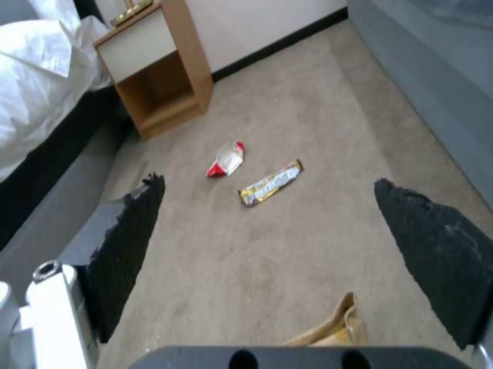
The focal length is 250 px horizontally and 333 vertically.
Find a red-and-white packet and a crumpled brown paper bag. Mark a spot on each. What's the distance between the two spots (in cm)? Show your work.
Red-and-white packet: pixel (225, 160), depth ≈ 90.9 cm
Crumpled brown paper bag: pixel (336, 323), depth ≈ 41.0 cm
Gap in the image plane ≈ 32.8 cm
Depth gap = 90.9 - 41.0 = 49.9 cm
Straight-line distance = √(gap in the image plane² + depth gap²) = √(32.8² + 49.9²) = 59.7 cm
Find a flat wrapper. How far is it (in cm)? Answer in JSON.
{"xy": [270, 183], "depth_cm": 76.5}
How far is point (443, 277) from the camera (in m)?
0.081
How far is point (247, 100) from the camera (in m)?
1.227
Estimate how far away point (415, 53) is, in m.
0.611
